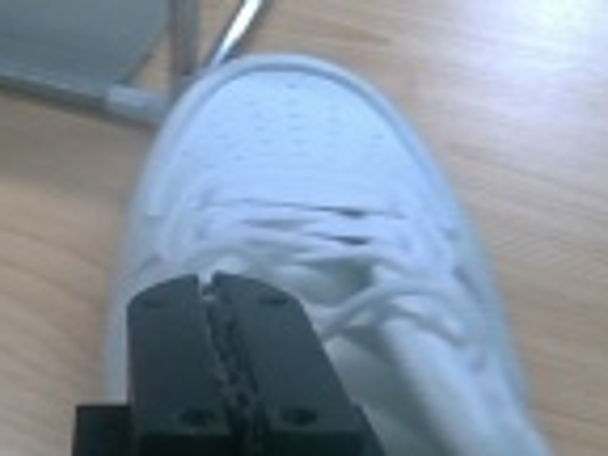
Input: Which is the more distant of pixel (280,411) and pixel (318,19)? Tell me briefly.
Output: pixel (318,19)
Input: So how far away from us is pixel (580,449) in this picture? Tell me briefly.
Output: Maybe 0.266m.
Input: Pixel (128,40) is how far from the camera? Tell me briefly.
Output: 0.371m, roughly.
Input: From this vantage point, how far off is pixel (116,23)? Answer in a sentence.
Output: I'd estimate 0.378m.
